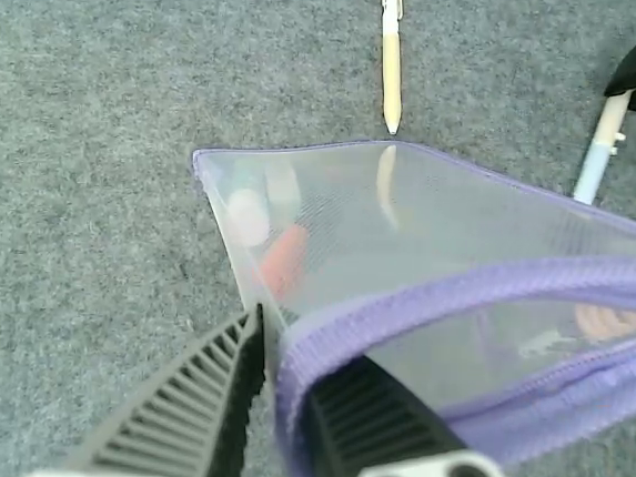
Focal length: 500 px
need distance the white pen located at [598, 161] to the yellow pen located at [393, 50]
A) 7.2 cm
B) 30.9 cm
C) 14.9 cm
C)
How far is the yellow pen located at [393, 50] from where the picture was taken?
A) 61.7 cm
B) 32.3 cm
B)
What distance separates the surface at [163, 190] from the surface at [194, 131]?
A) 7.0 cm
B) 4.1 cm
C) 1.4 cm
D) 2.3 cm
B)
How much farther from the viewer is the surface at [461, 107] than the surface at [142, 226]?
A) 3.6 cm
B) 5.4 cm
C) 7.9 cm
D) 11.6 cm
B)
